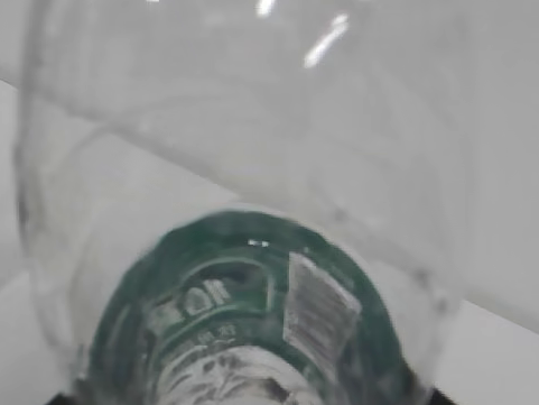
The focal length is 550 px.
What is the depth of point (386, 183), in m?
0.47
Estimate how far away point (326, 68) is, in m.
0.45
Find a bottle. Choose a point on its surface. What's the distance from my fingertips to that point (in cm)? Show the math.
Where the fingertips would meet: at (241, 351), depth ~ 12.1 cm
Bottle: at (242, 157), depth ~ 50.1 cm
Ahead = object depth - fingertip depth = 50.1 - 12.1 = 38.0 cm
Right of the fingertips ~ -0.3 cm
Down from the fingertips ~ -9.7 cm
Straight-line distance = sqrt(ahead**2 + right**2 + down**2) = sqrt(38.0**2 + (-0.3)**2 + (-9.7)**2) = 39.2 cm
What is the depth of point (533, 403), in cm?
43.1
